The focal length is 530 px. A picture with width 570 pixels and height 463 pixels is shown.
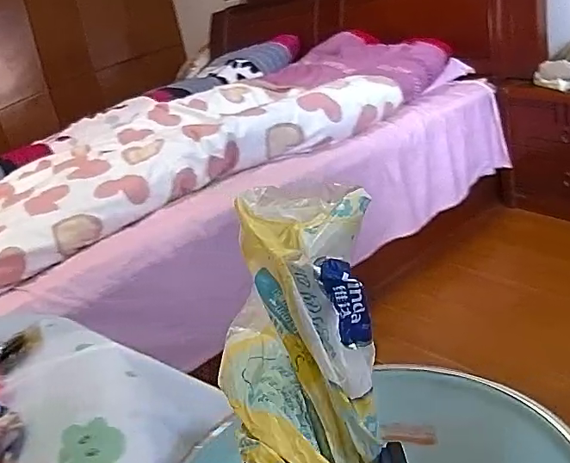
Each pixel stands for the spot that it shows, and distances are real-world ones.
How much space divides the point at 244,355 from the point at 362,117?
139.0 centimetres

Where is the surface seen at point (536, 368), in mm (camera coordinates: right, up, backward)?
(581, -300, -1098)

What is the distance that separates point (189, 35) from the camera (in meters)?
3.772

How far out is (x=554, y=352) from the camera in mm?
1129

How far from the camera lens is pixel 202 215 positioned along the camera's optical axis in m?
1.157

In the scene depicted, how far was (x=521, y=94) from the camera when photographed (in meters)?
1.656

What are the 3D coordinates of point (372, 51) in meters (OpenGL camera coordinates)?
(0.308, 0.674, -1.873)

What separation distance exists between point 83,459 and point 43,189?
104.4cm

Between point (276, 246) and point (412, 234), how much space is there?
59.03 inches

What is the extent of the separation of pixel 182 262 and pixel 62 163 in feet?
2.020

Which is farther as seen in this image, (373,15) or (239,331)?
(373,15)

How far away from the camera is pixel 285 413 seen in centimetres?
10.1

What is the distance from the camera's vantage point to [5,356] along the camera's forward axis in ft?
1.294

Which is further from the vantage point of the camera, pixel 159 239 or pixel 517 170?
pixel 517 170

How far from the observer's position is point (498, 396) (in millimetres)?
272

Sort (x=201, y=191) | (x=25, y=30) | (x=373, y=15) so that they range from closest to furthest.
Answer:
(x=201, y=191), (x=373, y=15), (x=25, y=30)

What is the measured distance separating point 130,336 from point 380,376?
2.745ft

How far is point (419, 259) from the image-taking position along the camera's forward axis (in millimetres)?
1618

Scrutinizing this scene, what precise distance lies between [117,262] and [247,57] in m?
1.655

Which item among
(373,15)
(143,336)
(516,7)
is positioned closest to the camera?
(143,336)

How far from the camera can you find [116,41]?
11.523 feet

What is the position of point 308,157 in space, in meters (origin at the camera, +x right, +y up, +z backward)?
(0.059, 0.189, -1.351)

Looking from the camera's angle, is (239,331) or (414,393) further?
(414,393)
